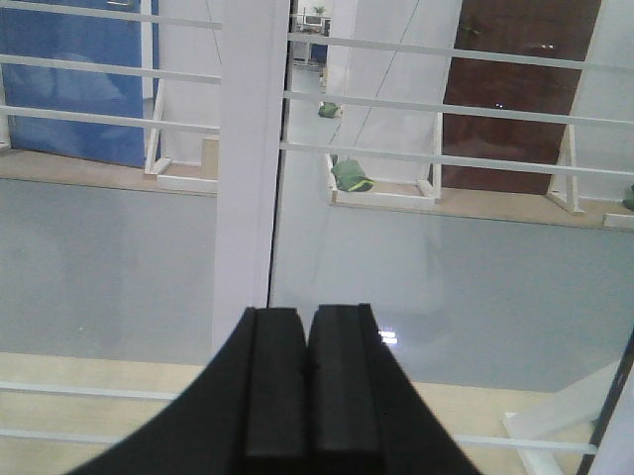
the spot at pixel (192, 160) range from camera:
612 millimetres
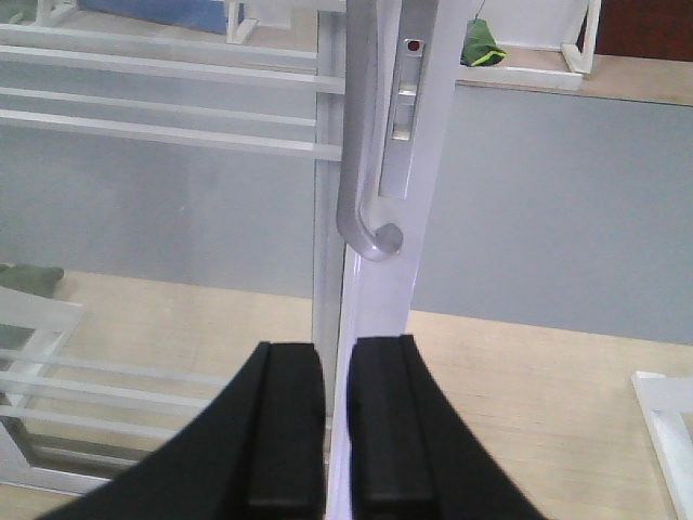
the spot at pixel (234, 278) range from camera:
628 millimetres
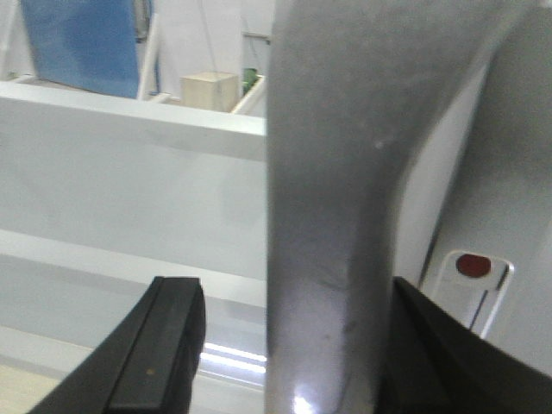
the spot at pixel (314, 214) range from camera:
75 millimetres
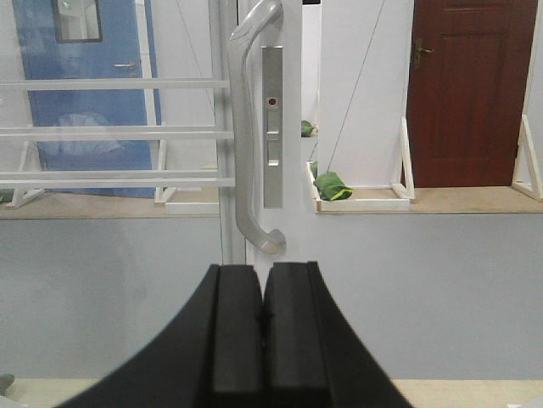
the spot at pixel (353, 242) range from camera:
2308 millimetres
